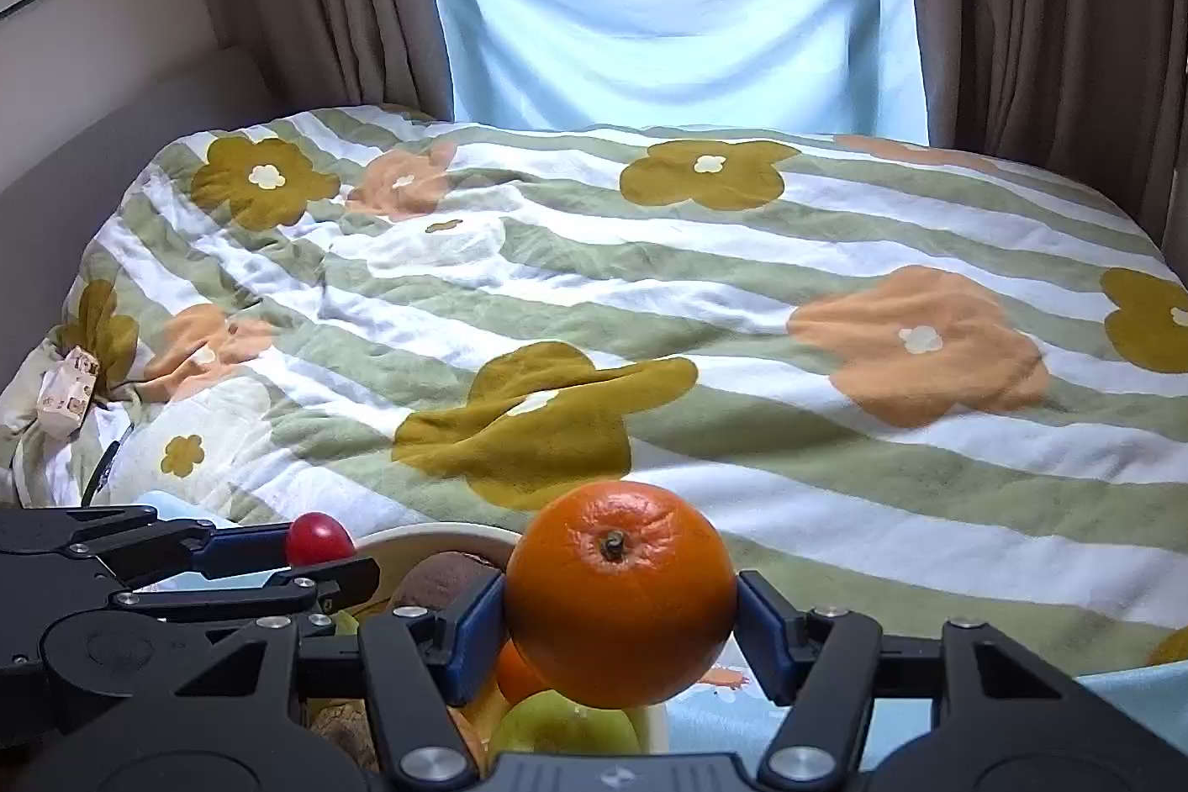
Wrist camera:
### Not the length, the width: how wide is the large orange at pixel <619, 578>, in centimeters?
About 4.7 cm

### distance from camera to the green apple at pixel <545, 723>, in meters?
About 0.168 m

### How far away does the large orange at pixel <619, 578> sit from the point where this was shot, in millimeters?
About 118 mm

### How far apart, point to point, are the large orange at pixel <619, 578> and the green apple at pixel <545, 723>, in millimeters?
About 78 mm

